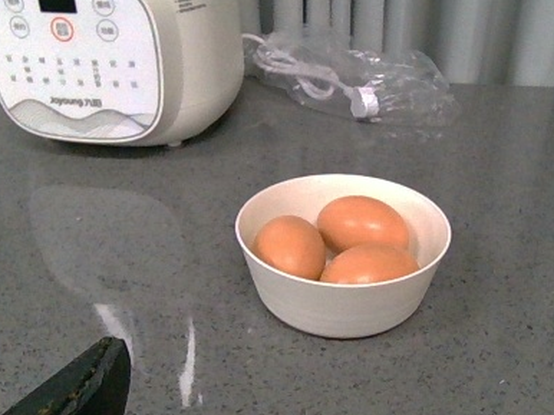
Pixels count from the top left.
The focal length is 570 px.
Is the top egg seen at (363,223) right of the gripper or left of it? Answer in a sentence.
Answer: Aligning the TCP with the top egg seen at (363,223) requires a shift to the right.
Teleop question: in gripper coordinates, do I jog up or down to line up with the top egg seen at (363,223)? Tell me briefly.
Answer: Shift down.
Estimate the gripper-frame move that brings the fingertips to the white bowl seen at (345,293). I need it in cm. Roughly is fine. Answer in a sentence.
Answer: The gripper should go 1 cm right, 10 cm down and 15 cm forward.
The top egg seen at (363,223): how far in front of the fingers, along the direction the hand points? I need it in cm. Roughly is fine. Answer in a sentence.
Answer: Counting only the direction the gripper points, the top egg seen at (363,223) is ahead of the jaw tips by 22 cm.
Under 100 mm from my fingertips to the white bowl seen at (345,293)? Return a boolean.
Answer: False
